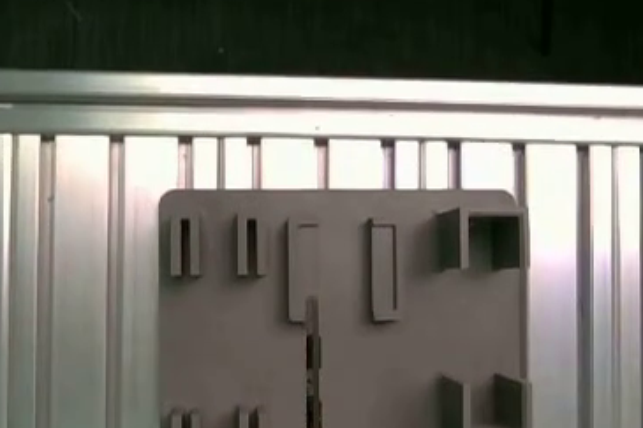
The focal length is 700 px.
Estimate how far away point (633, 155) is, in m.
0.421
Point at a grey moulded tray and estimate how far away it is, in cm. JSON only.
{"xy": [416, 273], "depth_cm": 40.4}
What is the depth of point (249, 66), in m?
1.214
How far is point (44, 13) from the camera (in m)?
1.197
